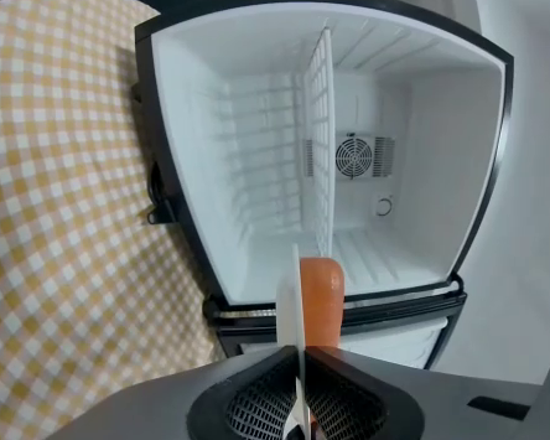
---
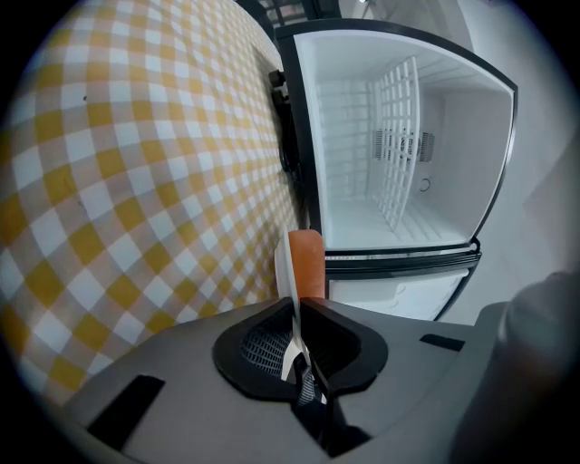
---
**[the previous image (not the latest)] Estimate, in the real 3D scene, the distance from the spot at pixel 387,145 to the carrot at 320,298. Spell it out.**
three hundred ninety-two millimetres

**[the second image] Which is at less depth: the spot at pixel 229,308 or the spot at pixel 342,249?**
the spot at pixel 229,308

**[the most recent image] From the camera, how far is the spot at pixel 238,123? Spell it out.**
ninety-eight millimetres

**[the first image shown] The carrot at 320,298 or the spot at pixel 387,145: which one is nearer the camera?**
the carrot at 320,298

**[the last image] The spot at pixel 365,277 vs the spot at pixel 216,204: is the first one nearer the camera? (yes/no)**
no

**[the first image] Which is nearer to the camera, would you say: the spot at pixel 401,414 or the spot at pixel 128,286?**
the spot at pixel 401,414

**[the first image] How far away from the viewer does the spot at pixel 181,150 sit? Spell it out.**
two hundred millimetres

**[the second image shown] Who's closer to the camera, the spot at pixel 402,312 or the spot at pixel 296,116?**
the spot at pixel 296,116

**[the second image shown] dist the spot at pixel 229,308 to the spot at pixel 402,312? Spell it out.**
four hundred sixty-two millimetres

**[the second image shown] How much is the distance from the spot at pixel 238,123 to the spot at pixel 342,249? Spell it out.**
two hundred eighty-five millimetres

